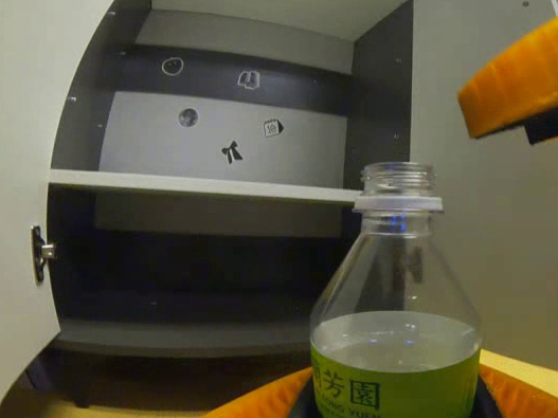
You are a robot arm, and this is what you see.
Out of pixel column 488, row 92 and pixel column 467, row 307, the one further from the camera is pixel column 488, row 92.
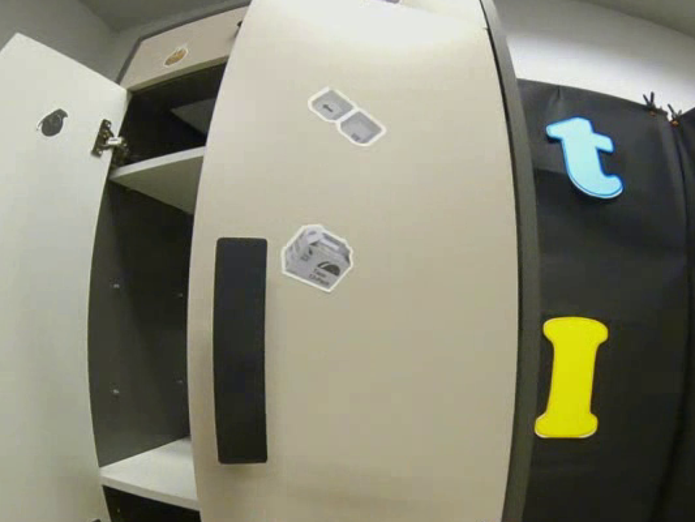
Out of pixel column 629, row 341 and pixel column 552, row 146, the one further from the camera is pixel column 552, row 146.
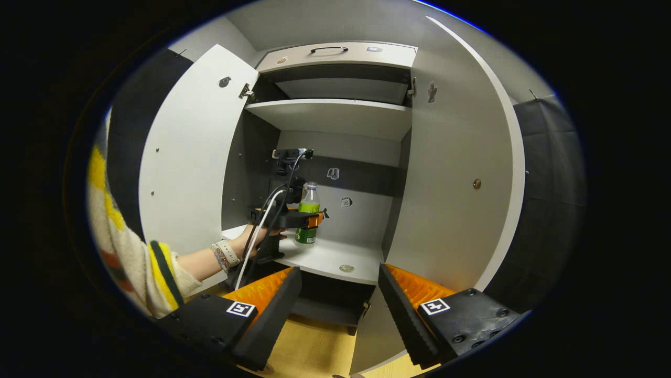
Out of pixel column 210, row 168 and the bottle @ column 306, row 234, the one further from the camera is the bottle @ column 306, row 234.
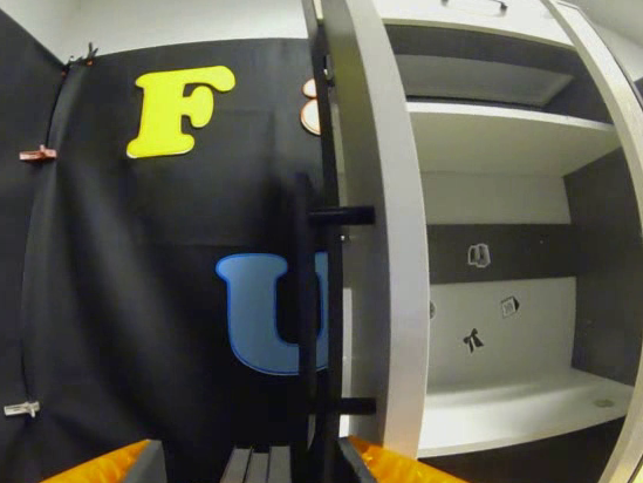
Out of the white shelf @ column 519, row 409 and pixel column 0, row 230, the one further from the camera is pixel column 0, row 230.
